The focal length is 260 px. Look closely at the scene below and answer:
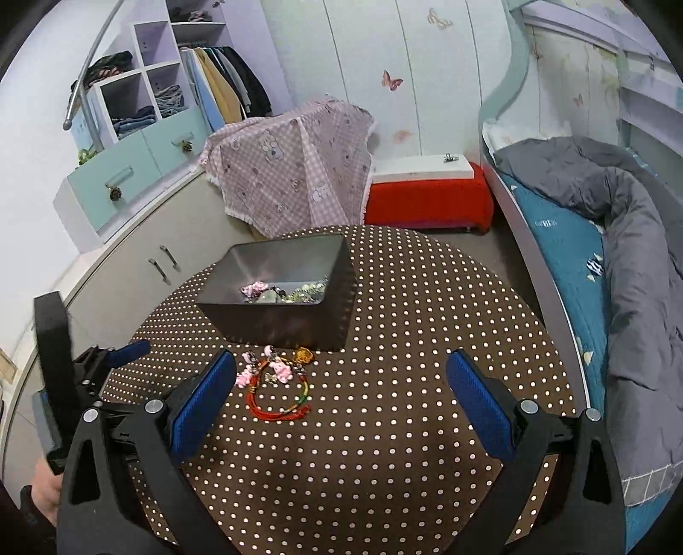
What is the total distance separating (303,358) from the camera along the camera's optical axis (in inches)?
9.16

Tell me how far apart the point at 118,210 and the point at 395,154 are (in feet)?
4.93

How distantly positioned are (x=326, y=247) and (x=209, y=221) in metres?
0.93

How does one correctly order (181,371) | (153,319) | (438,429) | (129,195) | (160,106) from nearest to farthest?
(438,429)
(181,371)
(153,319)
(129,195)
(160,106)

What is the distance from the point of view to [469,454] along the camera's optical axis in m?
0.14

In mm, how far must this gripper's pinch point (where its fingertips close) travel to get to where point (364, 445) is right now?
99

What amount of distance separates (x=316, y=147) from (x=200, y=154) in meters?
0.59

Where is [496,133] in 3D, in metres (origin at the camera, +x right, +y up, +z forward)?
(0.870, 0.803, 1.110)

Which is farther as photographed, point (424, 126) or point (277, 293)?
point (424, 126)

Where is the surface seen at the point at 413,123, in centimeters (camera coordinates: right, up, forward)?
(43.6, 92.2, 133.2)

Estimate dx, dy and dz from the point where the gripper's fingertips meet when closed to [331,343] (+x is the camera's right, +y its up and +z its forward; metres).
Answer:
(-0.009, -0.022, 0.102)

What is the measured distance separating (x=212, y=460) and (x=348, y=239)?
31.6cm

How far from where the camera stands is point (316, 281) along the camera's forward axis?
0.31m

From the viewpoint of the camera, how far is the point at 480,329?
0.22 metres

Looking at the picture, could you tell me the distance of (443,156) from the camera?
136.9 centimetres

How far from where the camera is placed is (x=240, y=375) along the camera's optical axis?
0.24 metres

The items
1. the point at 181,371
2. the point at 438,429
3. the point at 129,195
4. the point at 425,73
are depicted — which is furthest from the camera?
the point at 425,73

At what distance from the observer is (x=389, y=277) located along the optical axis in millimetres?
294

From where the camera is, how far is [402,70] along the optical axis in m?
1.11

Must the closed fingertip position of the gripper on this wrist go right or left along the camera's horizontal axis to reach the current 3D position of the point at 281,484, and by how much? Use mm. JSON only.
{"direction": "left", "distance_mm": 46}

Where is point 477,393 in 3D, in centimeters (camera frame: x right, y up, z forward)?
(4.9, -4.1, 7.9)

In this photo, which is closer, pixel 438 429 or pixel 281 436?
pixel 438 429

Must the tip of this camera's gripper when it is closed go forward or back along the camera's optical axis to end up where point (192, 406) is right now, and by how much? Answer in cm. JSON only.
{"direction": "back", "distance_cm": 6.1}

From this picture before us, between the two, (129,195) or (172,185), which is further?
(172,185)

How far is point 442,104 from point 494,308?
148.6cm

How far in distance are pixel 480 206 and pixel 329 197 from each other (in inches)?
33.36

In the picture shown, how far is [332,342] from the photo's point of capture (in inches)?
9.07
